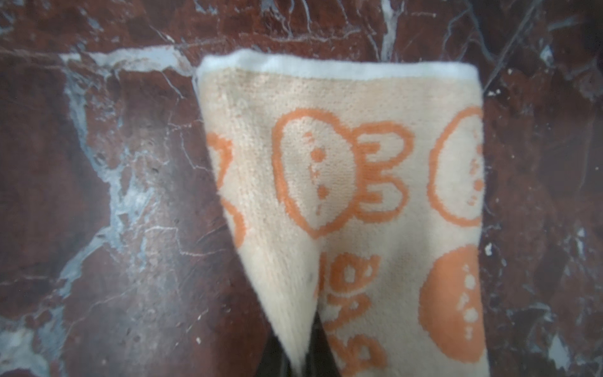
Relative to the camera, the cloth located at (343, 182) sits at a depth of 3.8 in.
A string stretched from pixel (414, 210) to pixel (121, 147) would measure 5.2 in.
Pixel (450, 111) lies at a distance from the cloth located at (343, 182) of about 2.4 in.
The scene depth at pixel (121, 147) is 3.4 in.
The direct distance between pixel (357, 292) and pixel (447, 293) works out to 1.7 in.
